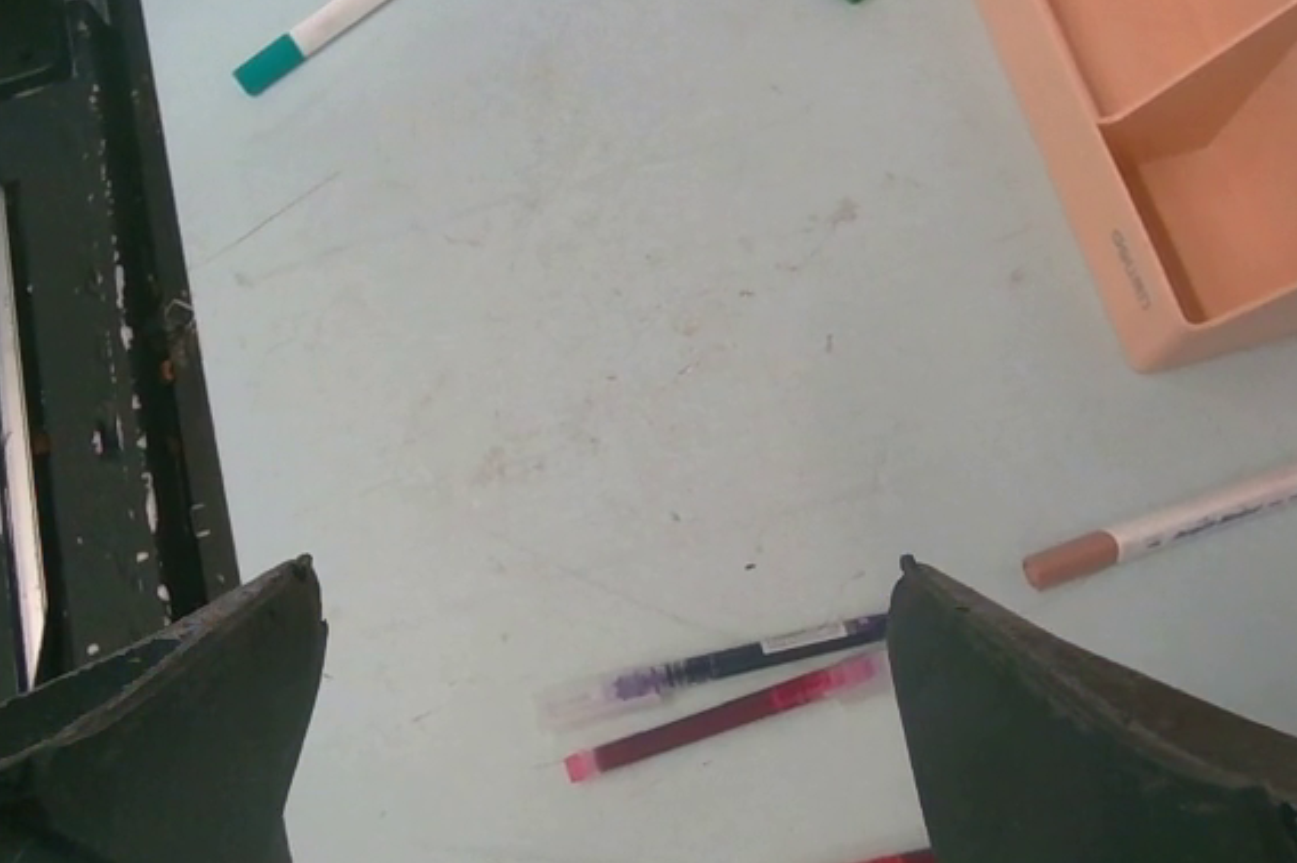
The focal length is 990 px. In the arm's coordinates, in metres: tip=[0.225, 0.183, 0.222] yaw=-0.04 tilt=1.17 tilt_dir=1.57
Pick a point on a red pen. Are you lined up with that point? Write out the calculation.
Red pen: at (843, 676)
Going straight down, the gripper lands at: (659, 680)
Error right in the image ~ 0.065 m
Error up in the image ~ 0.001 m
Image right, in the arm's axes = (cos(yaw), sin(yaw)) = (cos(-0.04), sin(-0.04)) = (0.999, -0.040)
Image up, in the arm's axes = (-sin(yaw), cos(yaw)) = (0.040, 0.999)
Move = error right * image right + error up * image up = 0.065 * (0.999, -0.040) + 0.001 * (0.040, 0.999) = (0.065, -0.002) m
Goal = tip + move = (0.225, 0.183) + (0.065, -0.002) = (0.290, 0.181) m
Distance to move = sqrt(0.065**2 + (-0.002)**2) = 0.065 m
Lined up (within 0.02 m)? 0.065 >= 0.02, so no
